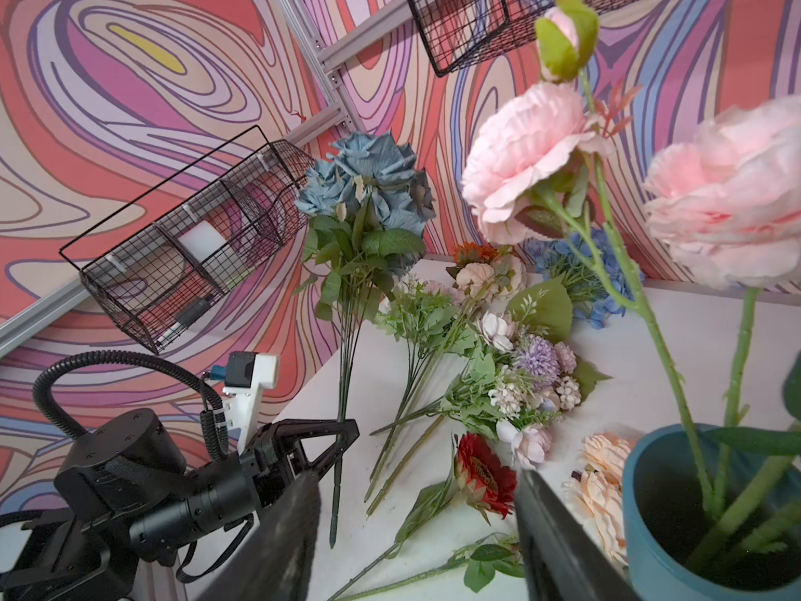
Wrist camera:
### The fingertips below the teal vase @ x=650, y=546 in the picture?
No.

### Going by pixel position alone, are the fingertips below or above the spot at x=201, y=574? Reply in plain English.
The fingertips appear above the spot at x=201, y=574 in the 2D image.

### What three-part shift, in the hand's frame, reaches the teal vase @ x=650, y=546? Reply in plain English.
It's 10.5 centimeters right, 7.7 centimeters down and 2.7 centimeters forward.

